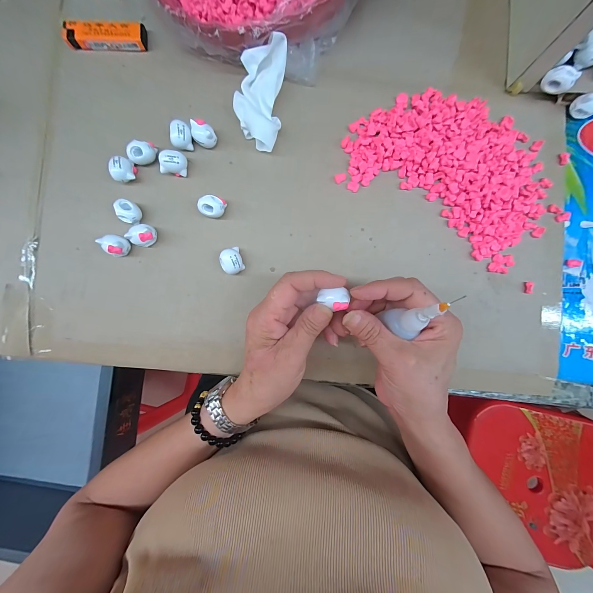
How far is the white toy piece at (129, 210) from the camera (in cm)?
26.1
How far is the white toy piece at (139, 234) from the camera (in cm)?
26.2
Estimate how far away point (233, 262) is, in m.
0.252
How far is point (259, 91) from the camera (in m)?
0.243
